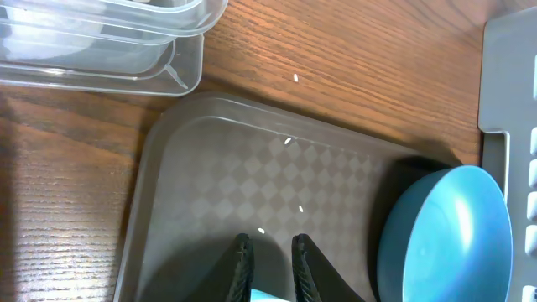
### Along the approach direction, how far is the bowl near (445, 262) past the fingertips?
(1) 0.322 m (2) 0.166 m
(2) 0.166 m

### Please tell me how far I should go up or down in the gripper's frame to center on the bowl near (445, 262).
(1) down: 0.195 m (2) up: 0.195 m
(1) down: 0.195 m

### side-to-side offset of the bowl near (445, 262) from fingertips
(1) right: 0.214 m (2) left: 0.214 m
(1) right: 0.214 m

